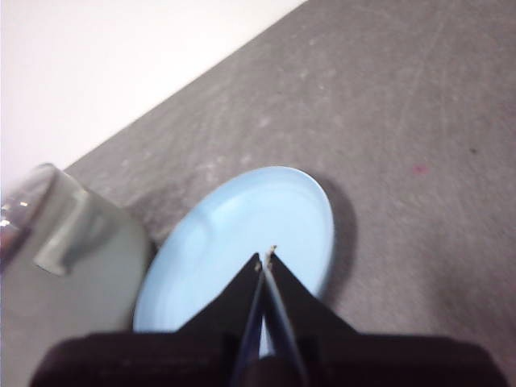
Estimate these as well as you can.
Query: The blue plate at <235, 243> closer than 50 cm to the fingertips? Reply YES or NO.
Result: YES
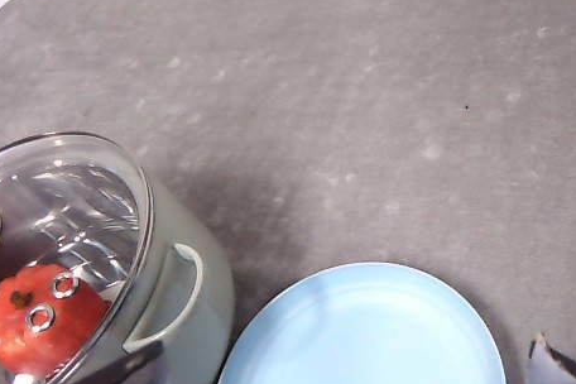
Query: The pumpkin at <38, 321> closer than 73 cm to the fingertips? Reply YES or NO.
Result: YES
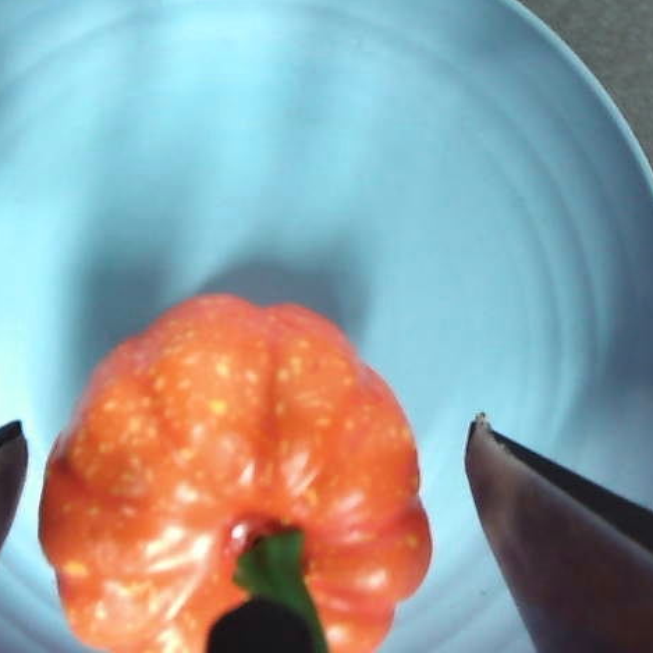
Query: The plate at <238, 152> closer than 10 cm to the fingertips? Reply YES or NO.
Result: YES
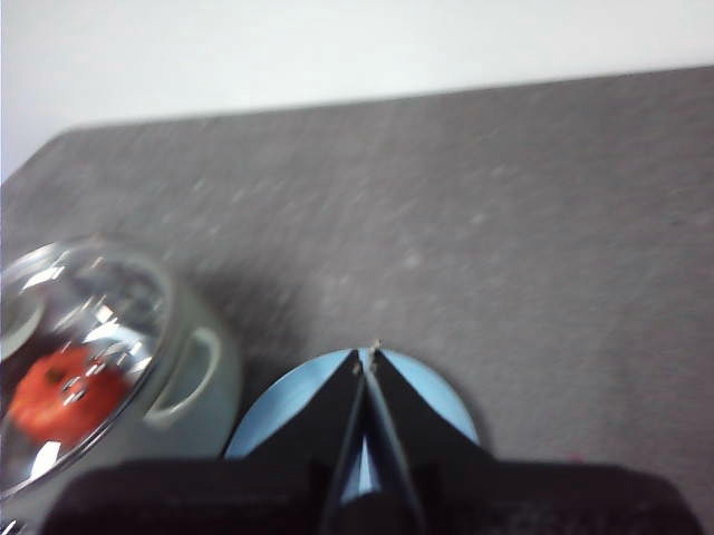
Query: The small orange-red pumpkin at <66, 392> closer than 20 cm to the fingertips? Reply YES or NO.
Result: NO
